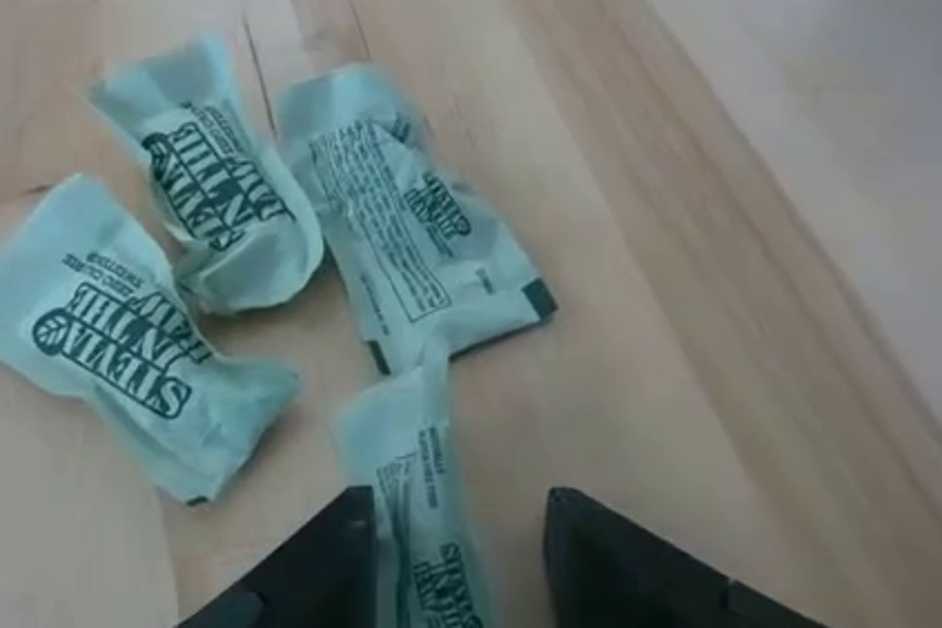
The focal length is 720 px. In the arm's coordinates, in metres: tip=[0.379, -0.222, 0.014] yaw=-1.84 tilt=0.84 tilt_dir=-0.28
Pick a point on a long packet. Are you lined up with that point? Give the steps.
Long packet: at (426, 544)
Where the gripper would land if lowered vertically: (464, 520)
Offset right in the picture ≈ -0.006 m
Offset up in the picture ≈ -0.005 m
Picture right, in the arm's axes = (cos(yaw), sin(yaw)) = (cos(-1.84), sin(-1.84)) = (-0.266, -0.964)
Picture up, in the arm's axes = (-sin(yaw), cos(yaw)) = (0.964, -0.266)
Move = offset right · picture right + offset up · picture up = -0.006 · (-0.266, -0.964) + (-0.005) · (0.964, -0.266) = (-0.003, 0.007) m
Goal = tip + move = (0.379, -0.222) + (-0.003, 0.007) = (0.376, -0.215) m
Distance to move = √((-0.003)² + 0.007²) = 0.008 m
Lined up (within 0.02 m)? 0.008 < 0.02, so yes
